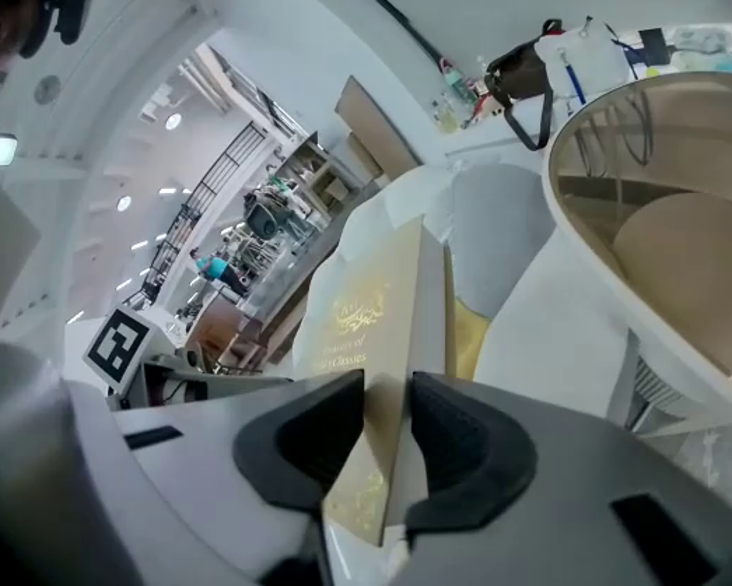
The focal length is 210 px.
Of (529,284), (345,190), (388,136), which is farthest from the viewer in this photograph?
(345,190)

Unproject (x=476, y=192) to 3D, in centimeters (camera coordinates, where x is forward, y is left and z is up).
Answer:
(37.5, -23.0, 21.0)

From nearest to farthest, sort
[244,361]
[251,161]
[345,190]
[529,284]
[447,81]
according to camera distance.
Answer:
[529,284] → [447,81] → [244,361] → [345,190] → [251,161]

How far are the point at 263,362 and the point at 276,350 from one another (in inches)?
16.92

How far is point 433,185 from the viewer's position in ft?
1.552

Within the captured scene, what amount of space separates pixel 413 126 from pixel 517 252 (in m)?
1.109

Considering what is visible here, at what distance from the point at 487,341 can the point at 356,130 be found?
6.220 ft

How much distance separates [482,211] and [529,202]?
4.14 inches

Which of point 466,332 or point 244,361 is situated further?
point 244,361

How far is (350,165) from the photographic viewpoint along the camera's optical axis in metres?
1.967

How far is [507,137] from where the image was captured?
23.18 inches

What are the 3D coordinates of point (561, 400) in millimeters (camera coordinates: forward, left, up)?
(187, -238, -143)

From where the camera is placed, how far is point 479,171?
367 millimetres

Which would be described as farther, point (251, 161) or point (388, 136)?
point (251, 161)

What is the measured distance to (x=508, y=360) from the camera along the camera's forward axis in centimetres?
28.6

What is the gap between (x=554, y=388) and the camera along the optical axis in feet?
0.656

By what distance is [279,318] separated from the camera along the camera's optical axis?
6.444 ft

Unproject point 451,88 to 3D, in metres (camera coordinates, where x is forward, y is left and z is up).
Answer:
(0.675, -0.376, 0.953)

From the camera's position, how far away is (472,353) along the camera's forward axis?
39.1 cm

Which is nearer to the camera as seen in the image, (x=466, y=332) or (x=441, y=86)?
(x=466, y=332)

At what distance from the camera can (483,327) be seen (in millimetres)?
413

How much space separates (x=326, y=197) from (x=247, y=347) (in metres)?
2.175

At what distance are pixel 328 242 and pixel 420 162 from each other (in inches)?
43.39
